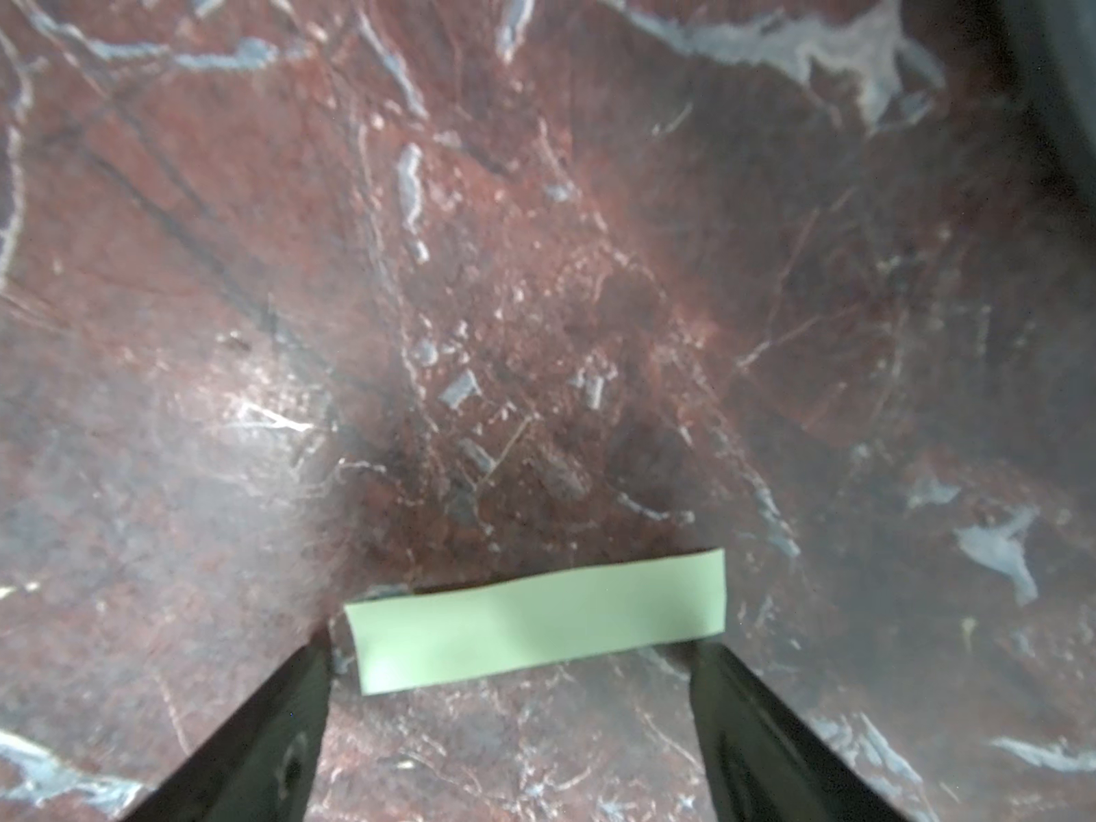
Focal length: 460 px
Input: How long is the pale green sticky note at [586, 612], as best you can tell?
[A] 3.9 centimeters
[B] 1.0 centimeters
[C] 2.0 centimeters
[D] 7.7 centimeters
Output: [D]
